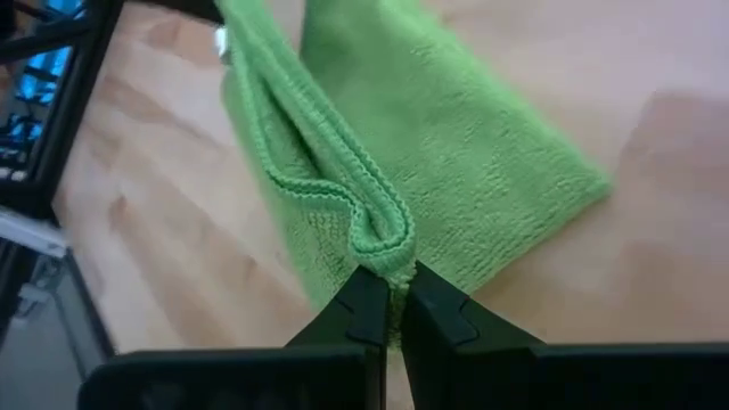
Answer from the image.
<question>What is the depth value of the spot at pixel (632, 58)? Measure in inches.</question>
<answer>4.5 in</answer>
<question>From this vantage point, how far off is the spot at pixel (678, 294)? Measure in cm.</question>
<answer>9.9 cm</answer>
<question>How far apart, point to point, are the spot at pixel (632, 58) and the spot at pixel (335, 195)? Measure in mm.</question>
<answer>103 mm</answer>
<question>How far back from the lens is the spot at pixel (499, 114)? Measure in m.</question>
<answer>0.134 m</answer>
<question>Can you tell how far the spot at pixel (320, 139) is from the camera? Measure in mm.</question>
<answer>115 mm</answer>
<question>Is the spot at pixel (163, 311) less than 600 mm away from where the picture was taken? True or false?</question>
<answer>true</answer>
